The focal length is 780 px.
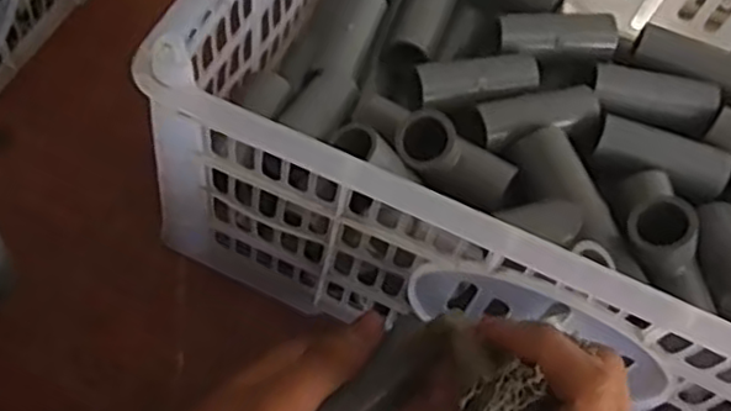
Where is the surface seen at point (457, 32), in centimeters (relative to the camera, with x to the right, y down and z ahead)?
(5.5, -10.7, 50.8)

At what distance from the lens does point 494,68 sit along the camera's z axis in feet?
1.508

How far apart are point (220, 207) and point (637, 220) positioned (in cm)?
20.4

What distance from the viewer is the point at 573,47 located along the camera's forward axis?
47.0 cm

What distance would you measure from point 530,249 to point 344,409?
10.3 cm

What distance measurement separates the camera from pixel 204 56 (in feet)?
1.201

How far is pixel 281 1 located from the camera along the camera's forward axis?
0.431 metres

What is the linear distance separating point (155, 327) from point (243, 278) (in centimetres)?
5.5

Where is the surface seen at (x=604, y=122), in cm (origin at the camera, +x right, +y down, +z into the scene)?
(12.7, -4.4, 44.6)

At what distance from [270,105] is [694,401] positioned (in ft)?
0.813

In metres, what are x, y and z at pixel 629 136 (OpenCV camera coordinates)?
(0.139, -0.036, 0.445)

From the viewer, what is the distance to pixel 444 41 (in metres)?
0.498

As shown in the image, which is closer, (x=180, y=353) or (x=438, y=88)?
(x=180, y=353)

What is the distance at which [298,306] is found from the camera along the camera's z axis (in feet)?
1.403

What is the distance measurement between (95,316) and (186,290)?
5.1 centimetres

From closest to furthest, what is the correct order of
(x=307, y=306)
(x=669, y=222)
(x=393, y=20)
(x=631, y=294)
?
(x=631, y=294)
(x=669, y=222)
(x=307, y=306)
(x=393, y=20)

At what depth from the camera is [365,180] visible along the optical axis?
0.313 meters

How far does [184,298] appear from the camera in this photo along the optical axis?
42.1cm

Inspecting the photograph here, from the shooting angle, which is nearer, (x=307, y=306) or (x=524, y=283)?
(x=524, y=283)

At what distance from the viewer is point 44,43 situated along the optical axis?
0.486m

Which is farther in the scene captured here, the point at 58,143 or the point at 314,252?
the point at 58,143

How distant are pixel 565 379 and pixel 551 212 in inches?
5.82

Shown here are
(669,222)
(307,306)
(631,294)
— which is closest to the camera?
(631,294)
